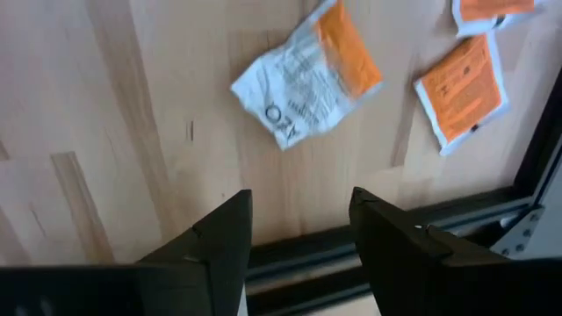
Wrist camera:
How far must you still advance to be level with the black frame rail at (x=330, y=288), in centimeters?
9.5 cm

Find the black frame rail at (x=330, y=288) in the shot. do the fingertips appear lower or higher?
higher

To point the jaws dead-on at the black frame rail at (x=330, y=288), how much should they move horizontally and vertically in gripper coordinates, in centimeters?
right by 3.3 cm; down by 13.5 cm

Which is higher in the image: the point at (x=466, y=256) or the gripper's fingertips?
the gripper's fingertips

